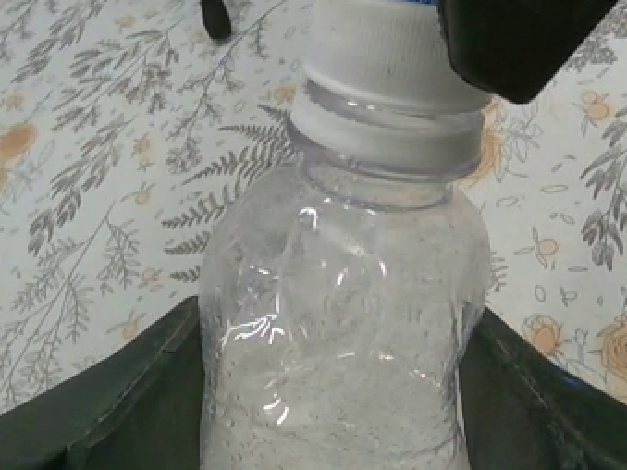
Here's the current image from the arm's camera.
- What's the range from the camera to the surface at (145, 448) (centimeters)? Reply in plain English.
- Along the camera's viewing axis, the surface at (145, 448) is 9.9 cm out.
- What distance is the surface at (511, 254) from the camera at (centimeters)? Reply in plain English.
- The camera sees the surface at (511, 254) at a depth of 35.4 cm.
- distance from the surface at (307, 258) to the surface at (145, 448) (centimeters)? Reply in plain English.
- The surface at (145, 448) lies at a distance from the surface at (307, 258) of about 3.7 cm.
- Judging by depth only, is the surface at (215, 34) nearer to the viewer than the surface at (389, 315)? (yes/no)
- No.
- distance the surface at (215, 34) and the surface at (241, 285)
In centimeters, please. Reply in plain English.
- The surface at (215, 34) and the surface at (241, 285) sit about 40.1 cm from each other.
